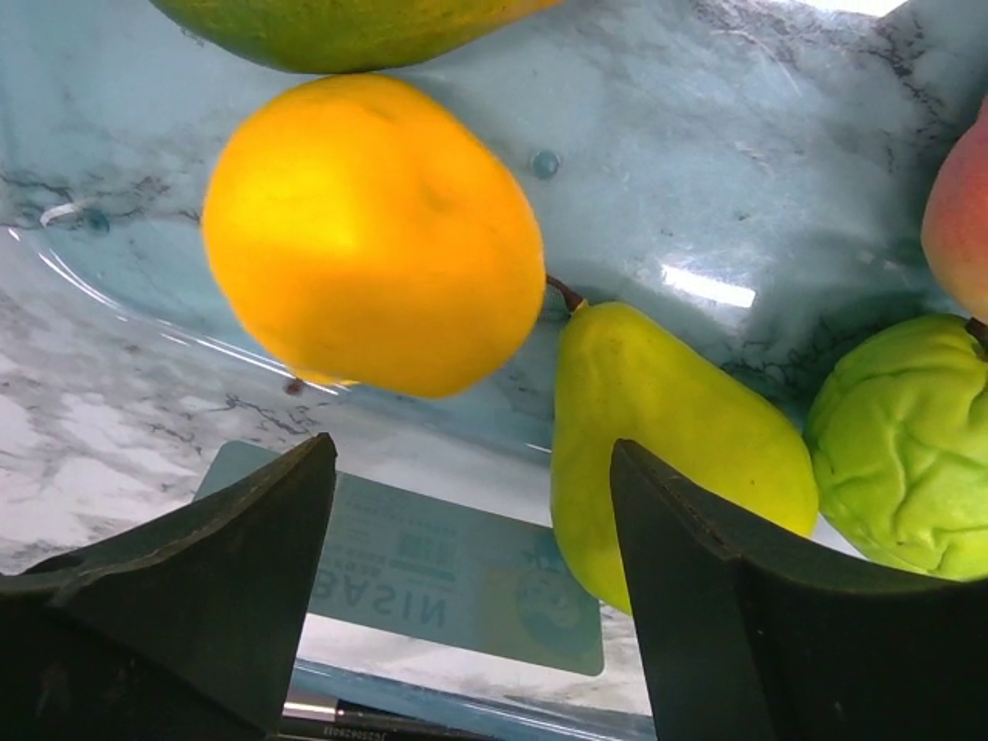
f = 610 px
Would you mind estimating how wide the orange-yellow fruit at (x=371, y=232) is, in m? 0.074 metres
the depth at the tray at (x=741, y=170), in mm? 164 millimetres
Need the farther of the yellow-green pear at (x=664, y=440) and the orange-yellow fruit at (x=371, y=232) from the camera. The yellow-green pear
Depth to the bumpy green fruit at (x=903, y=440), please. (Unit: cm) 14.5 centimetres
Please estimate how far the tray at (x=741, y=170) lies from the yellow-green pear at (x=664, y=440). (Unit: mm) 78 millimetres
